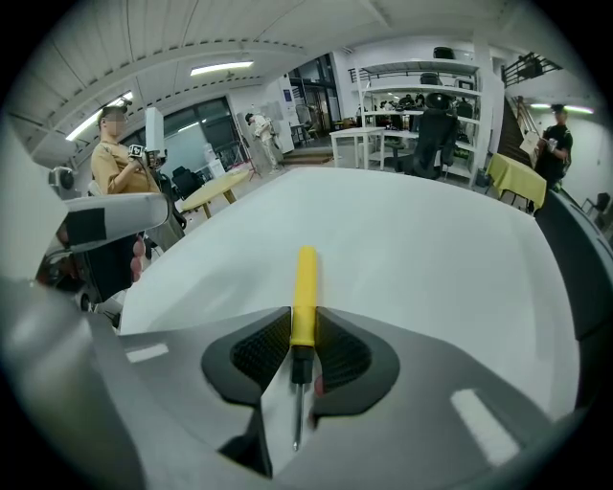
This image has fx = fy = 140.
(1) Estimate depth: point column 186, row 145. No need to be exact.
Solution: 9 feet
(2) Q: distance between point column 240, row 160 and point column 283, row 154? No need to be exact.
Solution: 4 feet
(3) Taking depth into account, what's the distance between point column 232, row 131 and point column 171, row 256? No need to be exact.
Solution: 16 feet
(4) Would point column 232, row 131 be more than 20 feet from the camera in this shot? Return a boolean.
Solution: False
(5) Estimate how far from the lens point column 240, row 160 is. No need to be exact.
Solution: 13 feet
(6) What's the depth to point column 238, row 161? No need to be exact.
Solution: 12 feet
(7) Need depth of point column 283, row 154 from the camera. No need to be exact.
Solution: 14 feet
